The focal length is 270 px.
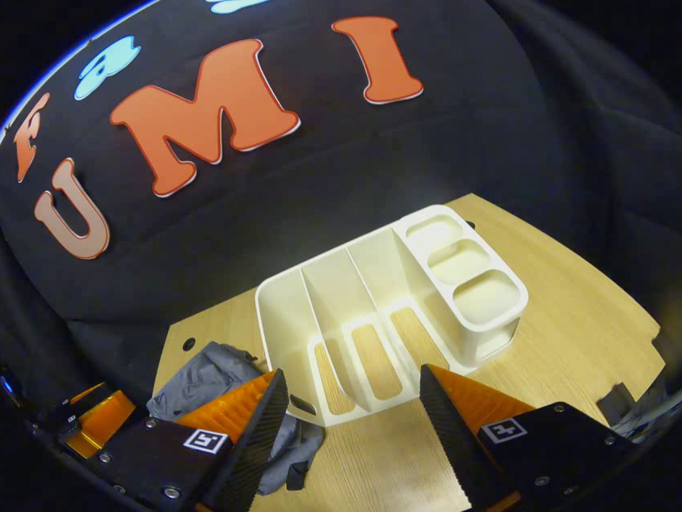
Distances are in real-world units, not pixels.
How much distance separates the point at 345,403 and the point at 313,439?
85 millimetres

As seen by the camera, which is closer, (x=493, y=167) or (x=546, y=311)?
(x=546, y=311)

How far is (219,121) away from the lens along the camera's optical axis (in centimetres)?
39.9

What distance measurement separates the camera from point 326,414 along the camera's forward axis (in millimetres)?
332

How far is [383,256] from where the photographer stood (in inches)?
15.70

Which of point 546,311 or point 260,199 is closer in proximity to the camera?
point 546,311

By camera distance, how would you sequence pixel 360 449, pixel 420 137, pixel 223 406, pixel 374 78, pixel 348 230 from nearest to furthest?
pixel 223 406 → pixel 360 449 → pixel 374 78 → pixel 420 137 → pixel 348 230

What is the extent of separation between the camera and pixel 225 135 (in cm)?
42.3

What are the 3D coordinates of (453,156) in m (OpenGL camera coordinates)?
(0.288, 0.293, -0.576)

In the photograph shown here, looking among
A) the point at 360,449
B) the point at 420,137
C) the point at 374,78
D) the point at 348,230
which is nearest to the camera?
the point at 360,449

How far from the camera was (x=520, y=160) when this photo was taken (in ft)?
1.989

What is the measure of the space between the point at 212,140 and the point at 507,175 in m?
0.794

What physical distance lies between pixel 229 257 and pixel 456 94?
2.407ft

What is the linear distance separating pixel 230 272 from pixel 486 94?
872 millimetres

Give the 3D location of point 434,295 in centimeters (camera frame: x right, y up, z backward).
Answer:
(12.2, -5.8, -31.8)

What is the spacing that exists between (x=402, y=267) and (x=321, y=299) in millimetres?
147

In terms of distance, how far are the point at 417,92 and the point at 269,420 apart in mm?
644

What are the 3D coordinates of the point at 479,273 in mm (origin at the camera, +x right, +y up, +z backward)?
(169, -23, -283)

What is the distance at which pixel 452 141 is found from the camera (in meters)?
0.546

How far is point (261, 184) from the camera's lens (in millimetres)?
518

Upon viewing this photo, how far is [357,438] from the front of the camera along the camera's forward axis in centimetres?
28.2

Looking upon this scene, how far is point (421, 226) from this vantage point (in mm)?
369

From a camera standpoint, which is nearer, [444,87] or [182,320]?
[444,87]
